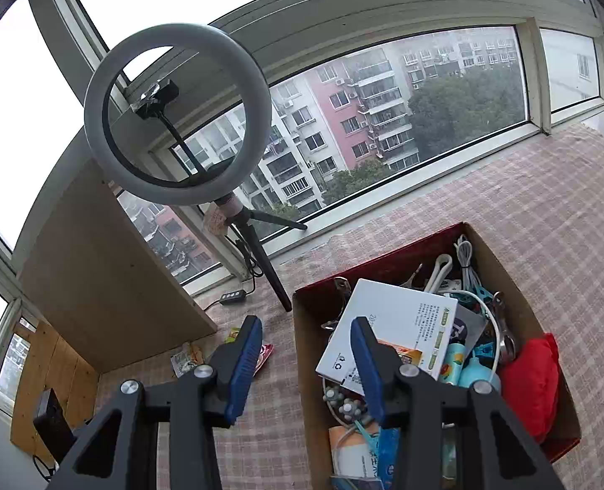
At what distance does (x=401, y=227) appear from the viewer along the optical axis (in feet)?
1.465

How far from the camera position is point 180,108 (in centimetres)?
30.9

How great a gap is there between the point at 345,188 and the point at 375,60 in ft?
0.908

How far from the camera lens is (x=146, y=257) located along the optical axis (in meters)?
0.389

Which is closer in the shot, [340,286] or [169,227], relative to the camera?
[340,286]

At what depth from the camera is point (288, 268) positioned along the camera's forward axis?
0.507 metres

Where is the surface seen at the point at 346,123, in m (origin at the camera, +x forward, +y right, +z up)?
(0.444, 0.084, 0.231)

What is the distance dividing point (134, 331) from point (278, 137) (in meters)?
0.515

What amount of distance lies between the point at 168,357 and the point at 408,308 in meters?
0.512

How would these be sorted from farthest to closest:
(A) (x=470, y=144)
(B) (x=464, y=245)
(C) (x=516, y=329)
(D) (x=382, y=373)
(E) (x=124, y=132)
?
1. (A) (x=470, y=144)
2. (E) (x=124, y=132)
3. (B) (x=464, y=245)
4. (C) (x=516, y=329)
5. (D) (x=382, y=373)

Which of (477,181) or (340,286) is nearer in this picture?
(340,286)

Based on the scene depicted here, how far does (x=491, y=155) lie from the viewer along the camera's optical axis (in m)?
0.458

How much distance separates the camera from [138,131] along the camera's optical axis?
0.312 m

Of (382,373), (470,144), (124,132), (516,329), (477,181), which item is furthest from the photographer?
(470,144)

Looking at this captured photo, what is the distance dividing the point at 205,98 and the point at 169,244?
354 mm

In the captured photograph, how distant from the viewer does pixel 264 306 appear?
46.6 centimetres

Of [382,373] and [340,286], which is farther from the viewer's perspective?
[340,286]

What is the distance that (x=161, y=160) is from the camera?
0.383m

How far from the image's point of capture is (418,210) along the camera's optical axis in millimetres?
457

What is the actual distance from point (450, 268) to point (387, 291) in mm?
103

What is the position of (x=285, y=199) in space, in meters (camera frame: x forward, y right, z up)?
(0.531, -0.035, 0.095)

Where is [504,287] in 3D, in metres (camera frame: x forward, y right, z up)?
(0.218, 0.224, -0.044)

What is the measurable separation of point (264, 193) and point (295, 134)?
13.7 cm
